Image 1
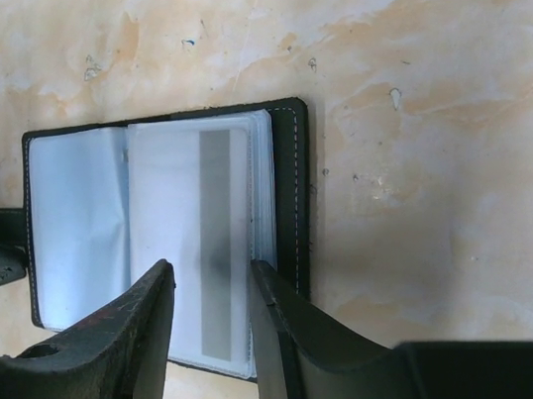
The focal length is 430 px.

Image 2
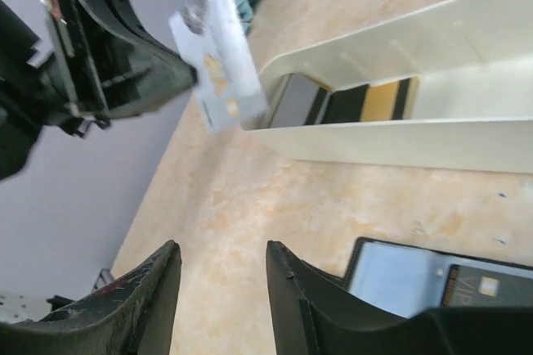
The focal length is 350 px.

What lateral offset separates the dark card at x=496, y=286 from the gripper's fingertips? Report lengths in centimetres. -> 17.0 cm right
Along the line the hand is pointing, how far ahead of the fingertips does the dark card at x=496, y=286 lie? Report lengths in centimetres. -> approximately 1.9 cm
